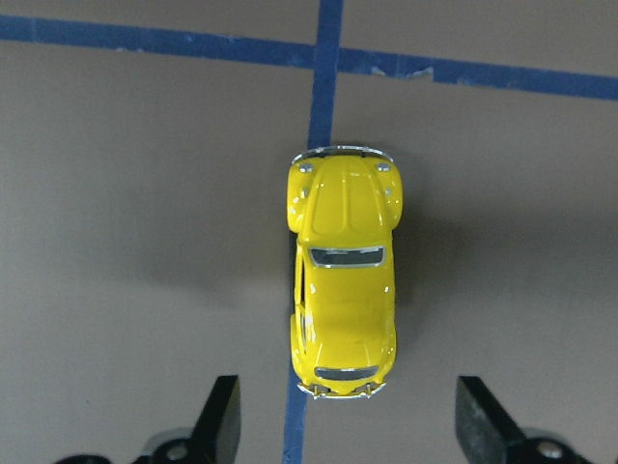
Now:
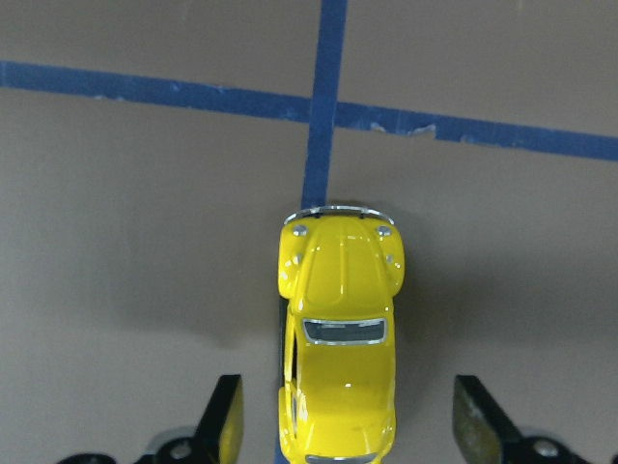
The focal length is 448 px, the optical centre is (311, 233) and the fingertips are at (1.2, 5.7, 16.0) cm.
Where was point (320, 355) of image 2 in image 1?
[325, 277]
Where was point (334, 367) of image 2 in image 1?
[338, 288]
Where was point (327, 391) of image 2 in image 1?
[332, 309]
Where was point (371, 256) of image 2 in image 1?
[371, 191]
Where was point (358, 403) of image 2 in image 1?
[359, 319]
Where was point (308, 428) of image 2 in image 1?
[317, 348]
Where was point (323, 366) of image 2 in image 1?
[328, 288]
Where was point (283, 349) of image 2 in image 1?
[294, 281]
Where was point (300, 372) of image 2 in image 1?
[308, 295]
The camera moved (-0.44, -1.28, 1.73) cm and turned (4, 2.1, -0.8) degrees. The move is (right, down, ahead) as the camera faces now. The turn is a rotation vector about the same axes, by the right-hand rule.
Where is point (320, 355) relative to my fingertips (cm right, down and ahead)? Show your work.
Match in image 1: (325, 277)
Lens distortion: small
With the camera's turn undone = (325, 277) rotated by (-4, -2.1, 0.8) degrees = (308, 309)
Disparity in y = 309 - 355 = -46 px
Pixels from centre = 309 - 233 = 76 px
Depth = (focal length * move down - pixels from centre * move ahead) / disparity = (448 * (-1.28) - 76 * 1.73) / (-46) = (-573.44 - 131.48) / (-46) = -704.92 / (-46) = 15.3 cm
Right of the camera = (x - centre x) * depth / focal length = (320 - 311) * 15.3 / 448 = 0.3 cm
Down from the camera = (y - centre y) * depth / focal length = (355 - 233) * 15.3 / 448 = 4.2 cm
From the fingertips = (right, down, depth) - fingertips = (0.3, 4.2, 15.3) - (1.2, 5.7, 16.0) = (-0.9, -1.5, -0.7) cm
Would the fingertips close on that exact spot? maybe
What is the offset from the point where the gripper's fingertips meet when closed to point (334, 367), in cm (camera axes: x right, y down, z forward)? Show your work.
Match in image 1: (338, 288)
Lens distortion: small
With the camera's turn undone = (338, 288) rotated by (-4, -2.1, 0.8) degrees = (321, 320)
Disparity in y = 320 - 367 = -47 px
Pixels from centre = 320 - 233 = 87 px
Depth = (focal length * move down - pixels from centre * move ahead) / disparity = (448 * (-1.28) - 87 * 1.73) / (-47) = (-573.44 - 150.51) / (-47) = -723.95 / (-47) = 15.4 cm
Right of the camera = (x - centre x) * depth / focal length = (334 - 311) * 15.4 / 448 = 0.8 cm
Down from the camera = (y - centre y) * depth / focal length = (367 - 233) * 15.4 / 448 = 4.6 cm
From the fingertips = (right, down, depth) - fingertips = (0.8, 4.6, 15.4) - (1.2, 5.7, 16.0) = (-0.4, -1.1, -0.6) cm
Would the fingertips close on that exact spot? maybe
